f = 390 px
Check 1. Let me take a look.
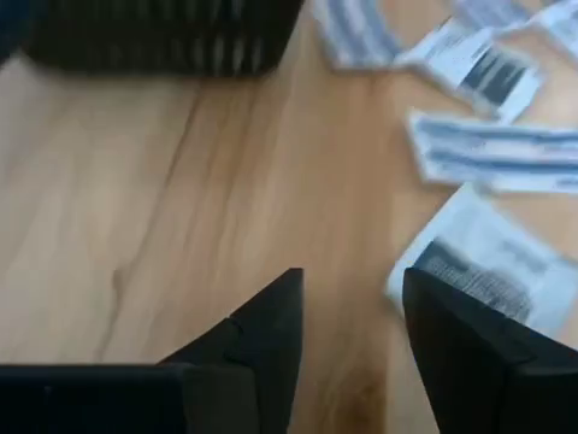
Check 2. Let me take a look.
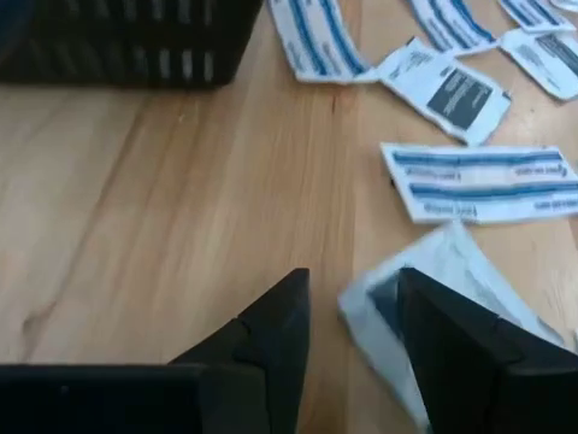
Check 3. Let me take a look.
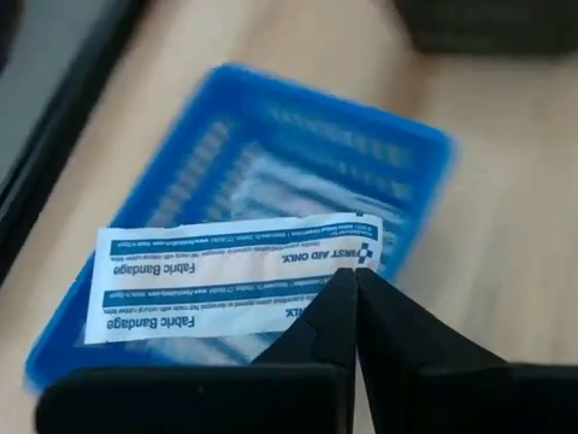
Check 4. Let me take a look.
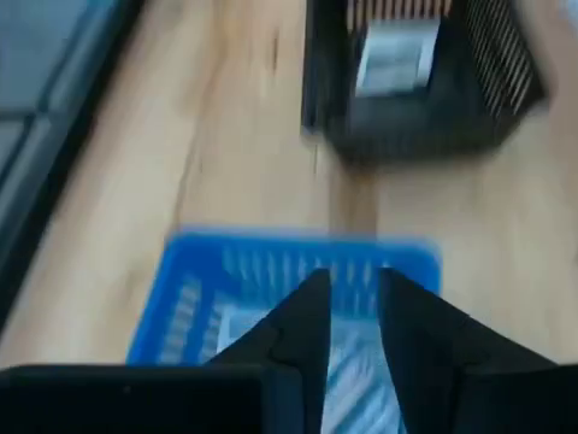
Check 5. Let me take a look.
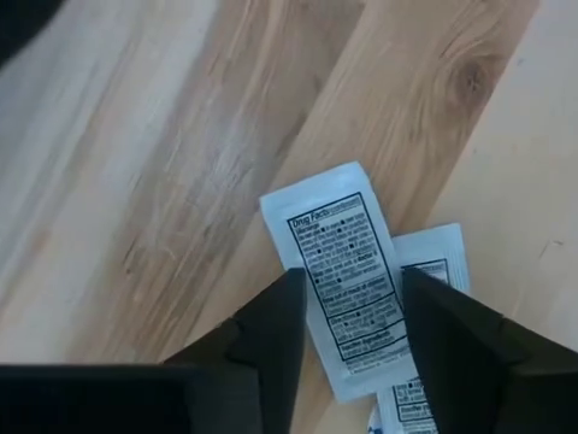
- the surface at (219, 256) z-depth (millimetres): 113
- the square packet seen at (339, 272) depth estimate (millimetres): 110
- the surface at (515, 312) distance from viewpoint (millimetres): 108
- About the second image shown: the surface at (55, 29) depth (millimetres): 113
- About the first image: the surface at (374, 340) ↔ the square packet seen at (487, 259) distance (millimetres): 49
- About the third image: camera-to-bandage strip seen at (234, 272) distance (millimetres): 127
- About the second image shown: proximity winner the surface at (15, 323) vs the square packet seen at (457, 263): surface at (15, 323)
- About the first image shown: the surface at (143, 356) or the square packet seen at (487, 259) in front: surface at (143, 356)
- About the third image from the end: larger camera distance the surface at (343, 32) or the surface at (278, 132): surface at (343, 32)
